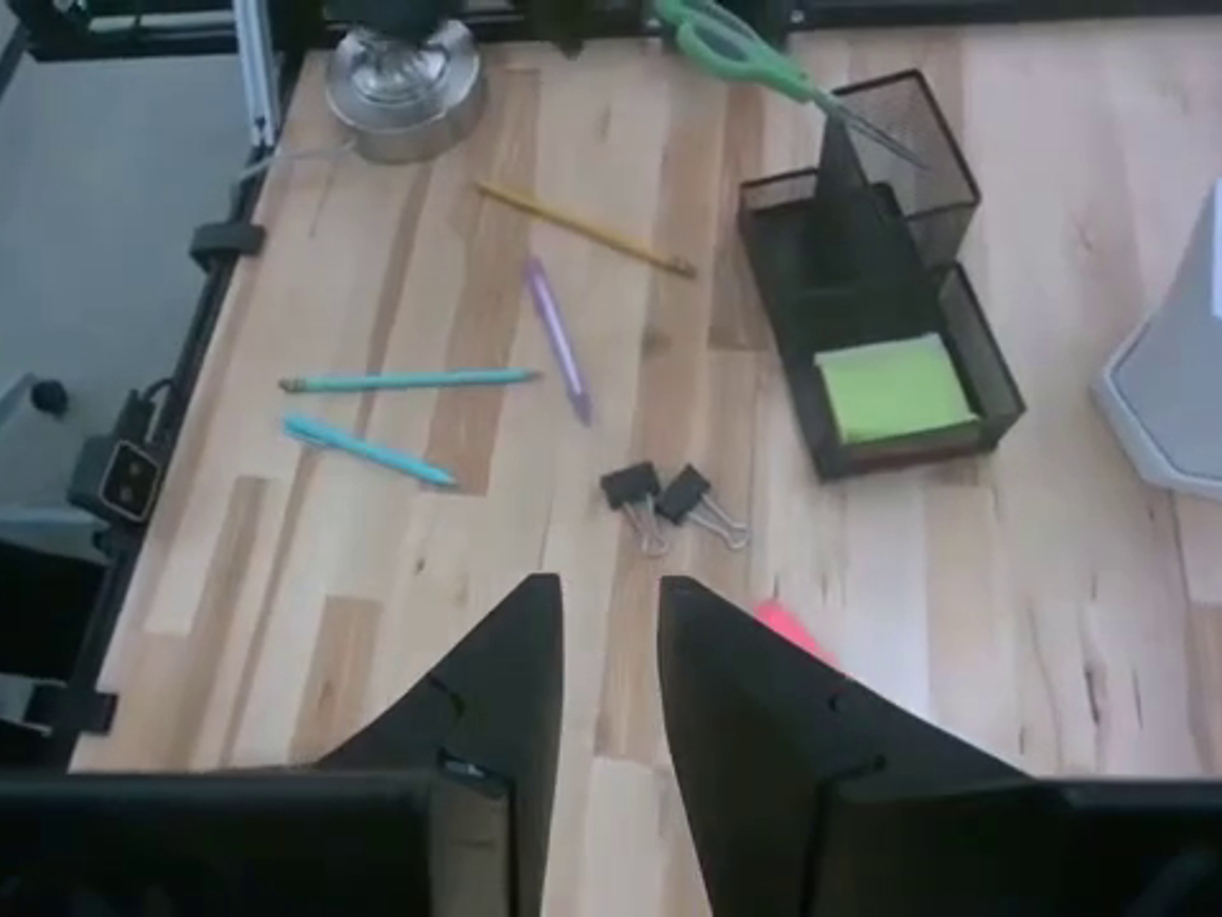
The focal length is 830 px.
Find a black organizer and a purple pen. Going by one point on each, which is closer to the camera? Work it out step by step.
Black organizer: at (854, 225), depth ≈ 50.4 cm
Purple pen: at (533, 266), depth ≈ 59.2 cm
Comparison: 50.4 < 59.2
Answer: black organizer
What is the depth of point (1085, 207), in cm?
53.9
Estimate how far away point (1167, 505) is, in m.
0.457
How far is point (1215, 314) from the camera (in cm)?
35.6
